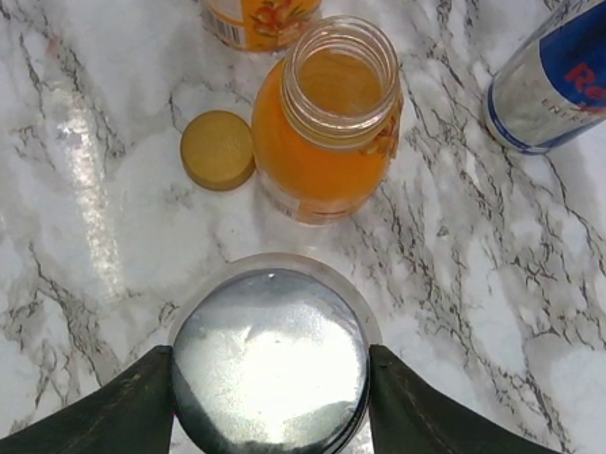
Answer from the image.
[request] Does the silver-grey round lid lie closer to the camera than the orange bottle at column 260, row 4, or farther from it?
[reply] Closer
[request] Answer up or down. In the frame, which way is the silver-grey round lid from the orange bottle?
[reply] Down
